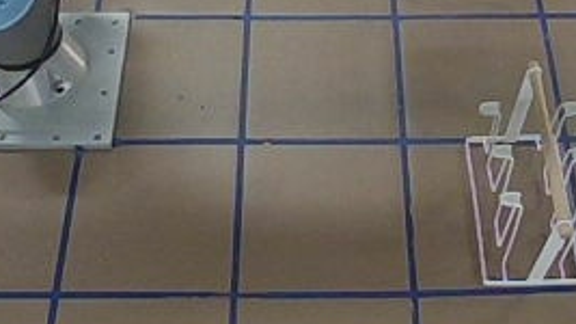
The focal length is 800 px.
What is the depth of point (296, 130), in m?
1.185
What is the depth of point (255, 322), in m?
1.042
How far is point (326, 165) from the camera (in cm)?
115.8
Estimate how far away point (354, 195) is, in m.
1.138
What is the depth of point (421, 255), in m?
1.087
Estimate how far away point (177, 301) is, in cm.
105.6
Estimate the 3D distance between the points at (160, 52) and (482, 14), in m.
0.523
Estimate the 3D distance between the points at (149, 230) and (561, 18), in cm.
73.6
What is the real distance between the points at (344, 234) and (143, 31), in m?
0.483
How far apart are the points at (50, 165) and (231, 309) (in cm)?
35.4
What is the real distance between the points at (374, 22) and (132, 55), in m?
0.390
